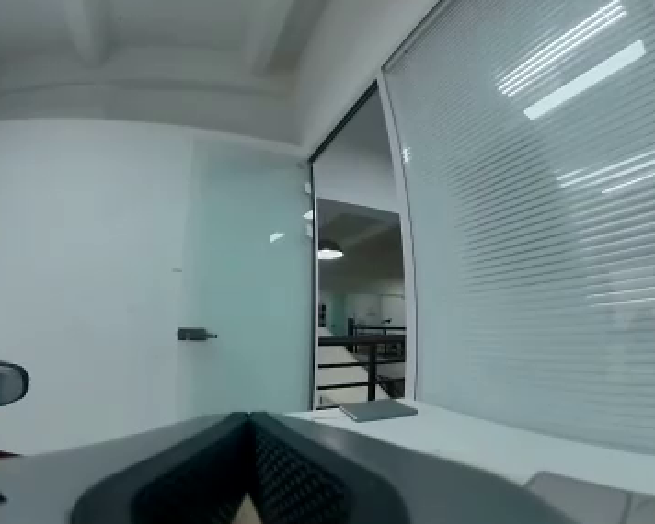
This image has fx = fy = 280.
(1) Depth comparison between the spot at pixel (195, 317) and the spot at pixel (438, 114): which is farther?
Solution: the spot at pixel (195, 317)
(2) From the camera's point of view, which is nearer: the spot at pixel (48, 159) or the spot at pixel (201, 124)?
Solution: the spot at pixel (48, 159)
(3) What's the distance to the spot at pixel (218, 364) from the camera position?
Solution: 1436 mm
(4) i need the depth for the spot at pixel (39, 282)
Solution: 1014 mm
(5) Distance of the spot at pixel (10, 140) from the lens?
Solution: 990 mm
